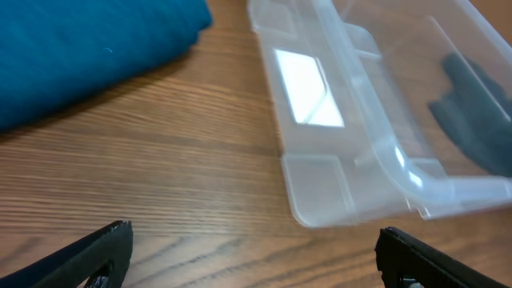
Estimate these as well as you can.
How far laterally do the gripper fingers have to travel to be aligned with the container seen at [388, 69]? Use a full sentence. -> The arm's lateral step to align the jaws with the container is 22.2 cm right.
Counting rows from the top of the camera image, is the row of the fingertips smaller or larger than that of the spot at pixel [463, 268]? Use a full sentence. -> The row number is smaller for the fingertips.
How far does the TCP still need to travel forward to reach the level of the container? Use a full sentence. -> The approach-axis offset between the TCP and the container is 37.7 cm.
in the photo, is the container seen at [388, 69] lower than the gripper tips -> No.
